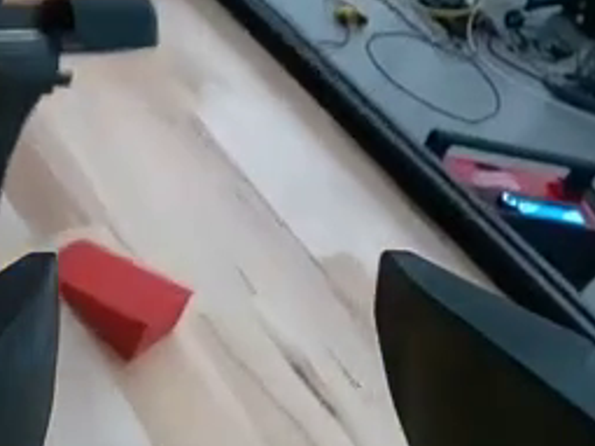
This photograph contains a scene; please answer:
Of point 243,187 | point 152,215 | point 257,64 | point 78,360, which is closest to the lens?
point 78,360

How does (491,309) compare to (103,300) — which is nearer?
(491,309)

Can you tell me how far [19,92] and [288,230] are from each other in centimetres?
19.1

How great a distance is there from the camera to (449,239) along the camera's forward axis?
17.86 inches

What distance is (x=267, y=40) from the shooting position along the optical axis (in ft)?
1.714

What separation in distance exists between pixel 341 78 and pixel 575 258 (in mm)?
1110

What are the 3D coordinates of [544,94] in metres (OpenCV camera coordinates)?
(0.844, -0.459, 2.850)

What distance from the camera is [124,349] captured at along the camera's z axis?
302 mm

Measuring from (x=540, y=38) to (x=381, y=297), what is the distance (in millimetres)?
3298

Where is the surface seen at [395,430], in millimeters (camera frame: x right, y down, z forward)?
(38, 87, 342)

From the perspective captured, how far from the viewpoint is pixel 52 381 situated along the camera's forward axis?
9.9 cm

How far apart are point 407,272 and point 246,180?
0.320 m

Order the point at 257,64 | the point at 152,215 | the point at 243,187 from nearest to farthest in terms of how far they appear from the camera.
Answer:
the point at 152,215, the point at 243,187, the point at 257,64

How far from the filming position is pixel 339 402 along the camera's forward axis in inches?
13.31

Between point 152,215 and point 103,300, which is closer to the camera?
point 103,300

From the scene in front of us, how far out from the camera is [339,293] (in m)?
0.385

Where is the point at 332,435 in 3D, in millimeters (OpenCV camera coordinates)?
(12, 86, 325)

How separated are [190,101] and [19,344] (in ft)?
1.228

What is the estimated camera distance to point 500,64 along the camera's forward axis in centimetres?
288.7

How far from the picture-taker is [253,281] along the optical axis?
0.366 metres

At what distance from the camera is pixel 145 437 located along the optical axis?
28.6 centimetres

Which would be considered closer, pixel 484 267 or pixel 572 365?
pixel 572 365

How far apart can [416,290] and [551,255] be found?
1.454 metres
